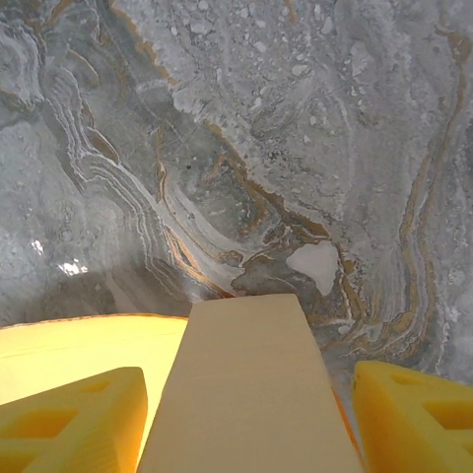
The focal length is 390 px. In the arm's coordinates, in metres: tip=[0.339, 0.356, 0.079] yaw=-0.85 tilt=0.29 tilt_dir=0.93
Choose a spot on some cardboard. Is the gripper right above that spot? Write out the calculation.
Cardboard: at (248, 404)
Going straight down, the gripper lands at: (249, 382)
Error right in the image ≈ 0.001 m
Error up in the image ≈ 0.002 m
Image right, in the arm's axes = (cos(yaw), sin(yaw)) = (cos(-0.85), sin(-0.85)) = (0.660, -0.751)
Image up, in the arm's axes = (-sin(yaw), cos(yaw)) = (0.751, 0.660)
Move = error right · image right + error up · image up = 0.001 · (0.660, -0.751) + 0.002 · (0.751, 0.660) = (0.002, 0.001) m
Goal = tip + move = (0.339, 0.356) + (0.002, 0.001) = (0.341, 0.357) m
Distance to move = √(0.002² + 0.001²) = 0.002 m
Lined up (within 0.02 m)? 0.002 < 0.02, so yes
